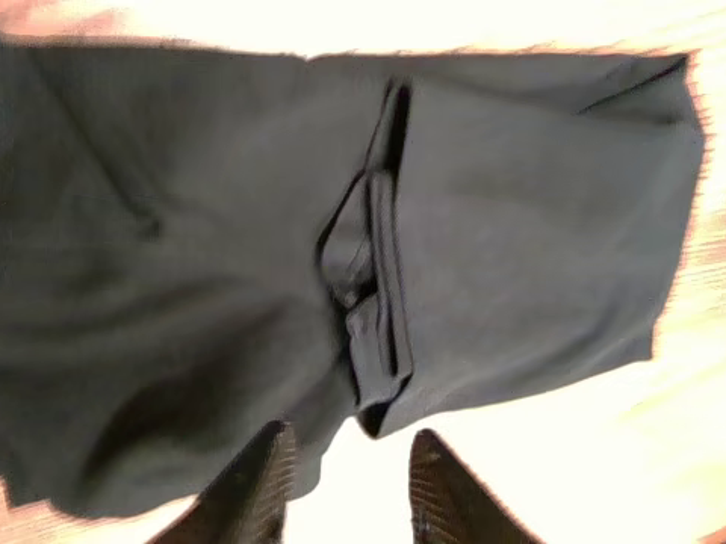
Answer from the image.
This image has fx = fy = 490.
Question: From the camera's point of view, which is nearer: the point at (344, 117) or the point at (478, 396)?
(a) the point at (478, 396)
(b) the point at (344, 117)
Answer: b

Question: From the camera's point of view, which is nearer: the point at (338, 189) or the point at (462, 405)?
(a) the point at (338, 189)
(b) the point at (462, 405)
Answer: a

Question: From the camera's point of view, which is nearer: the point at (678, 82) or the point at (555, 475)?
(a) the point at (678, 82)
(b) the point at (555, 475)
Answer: a

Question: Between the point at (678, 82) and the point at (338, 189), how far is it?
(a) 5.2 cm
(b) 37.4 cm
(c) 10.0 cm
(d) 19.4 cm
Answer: d

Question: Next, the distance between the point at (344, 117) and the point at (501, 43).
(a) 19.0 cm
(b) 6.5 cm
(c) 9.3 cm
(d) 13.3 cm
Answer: c

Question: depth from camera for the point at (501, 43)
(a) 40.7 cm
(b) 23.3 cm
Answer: b

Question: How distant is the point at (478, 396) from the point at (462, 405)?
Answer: 1.0 cm

